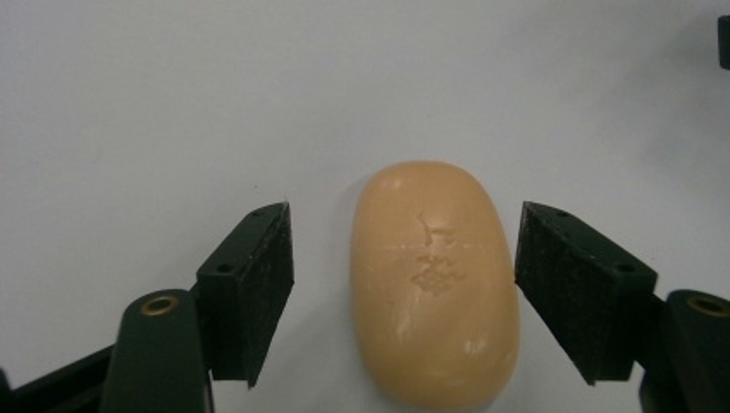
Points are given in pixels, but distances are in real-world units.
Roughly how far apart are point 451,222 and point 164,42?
20.3 cm

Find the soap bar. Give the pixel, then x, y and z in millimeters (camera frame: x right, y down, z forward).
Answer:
(436, 284), at (23, 25, 121)

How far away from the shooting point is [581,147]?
18.0cm

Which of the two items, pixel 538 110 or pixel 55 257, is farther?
pixel 538 110

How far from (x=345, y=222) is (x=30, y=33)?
234 mm

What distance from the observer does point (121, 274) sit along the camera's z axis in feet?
0.487

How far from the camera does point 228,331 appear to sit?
0.228ft

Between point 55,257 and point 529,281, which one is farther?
point 55,257

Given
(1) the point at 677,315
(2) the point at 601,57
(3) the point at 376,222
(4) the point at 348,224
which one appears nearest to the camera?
(1) the point at 677,315

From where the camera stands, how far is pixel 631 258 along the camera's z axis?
7.1cm

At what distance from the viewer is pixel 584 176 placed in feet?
0.563

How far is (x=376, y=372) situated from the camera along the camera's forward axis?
0.117 m

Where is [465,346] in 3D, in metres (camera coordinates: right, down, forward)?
(0.031, 0.043, 0.113)

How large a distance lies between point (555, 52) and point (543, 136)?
6.7 cm

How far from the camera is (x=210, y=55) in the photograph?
0.214 meters

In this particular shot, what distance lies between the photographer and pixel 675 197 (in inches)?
6.53

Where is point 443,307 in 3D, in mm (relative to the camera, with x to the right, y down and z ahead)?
(25, 32, 118)

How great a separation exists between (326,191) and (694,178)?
0.170m
